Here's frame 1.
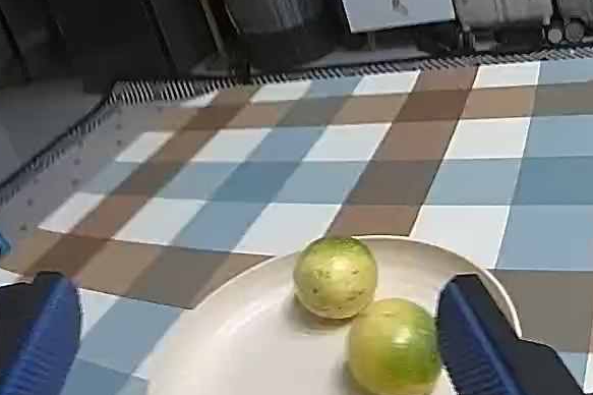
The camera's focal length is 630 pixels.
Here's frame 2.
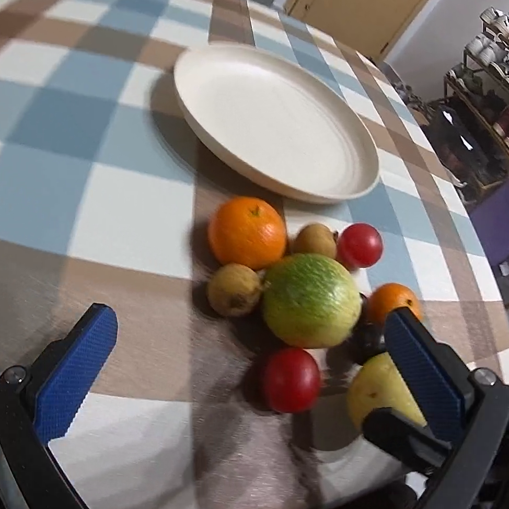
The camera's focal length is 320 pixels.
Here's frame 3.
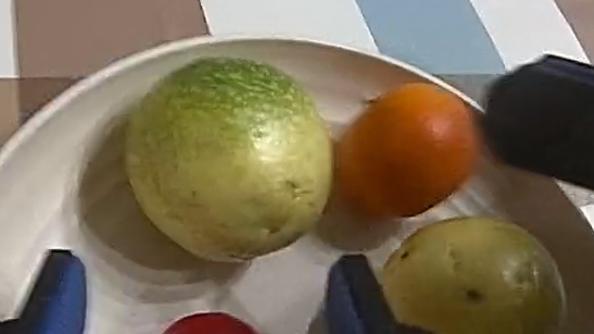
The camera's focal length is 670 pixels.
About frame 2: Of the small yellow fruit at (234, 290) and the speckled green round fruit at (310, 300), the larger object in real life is the speckled green round fruit.
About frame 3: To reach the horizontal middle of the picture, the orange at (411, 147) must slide left.
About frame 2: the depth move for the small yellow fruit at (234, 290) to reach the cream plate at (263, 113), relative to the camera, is farther
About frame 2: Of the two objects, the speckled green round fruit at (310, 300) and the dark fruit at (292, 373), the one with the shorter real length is the dark fruit.
